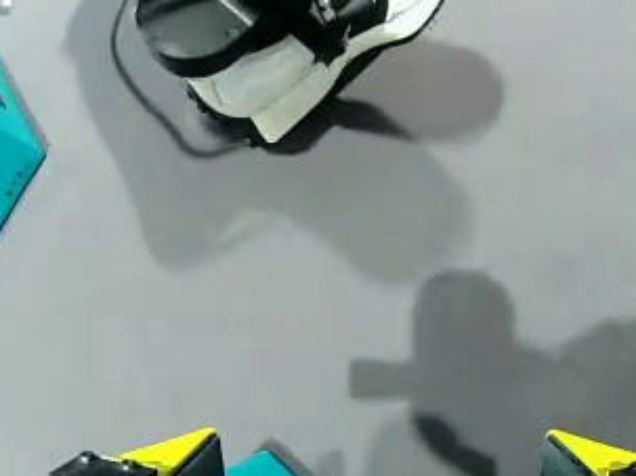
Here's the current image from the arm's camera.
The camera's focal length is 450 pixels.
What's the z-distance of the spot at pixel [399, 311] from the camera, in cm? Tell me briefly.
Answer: Depth: 31.1 cm.
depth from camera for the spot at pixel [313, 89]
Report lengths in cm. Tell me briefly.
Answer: Somewhere near 35.6 cm.
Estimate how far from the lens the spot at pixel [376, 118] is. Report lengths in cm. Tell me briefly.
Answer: Looks like 35.4 cm.
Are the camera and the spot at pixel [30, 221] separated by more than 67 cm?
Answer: no
